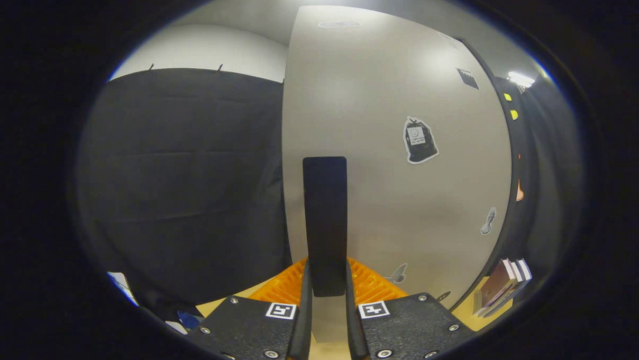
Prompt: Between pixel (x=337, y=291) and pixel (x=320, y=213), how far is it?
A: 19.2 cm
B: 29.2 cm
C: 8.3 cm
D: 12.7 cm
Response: C

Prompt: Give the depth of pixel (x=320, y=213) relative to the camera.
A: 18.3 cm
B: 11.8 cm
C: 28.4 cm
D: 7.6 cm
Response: B

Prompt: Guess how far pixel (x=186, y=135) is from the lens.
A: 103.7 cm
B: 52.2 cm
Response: B

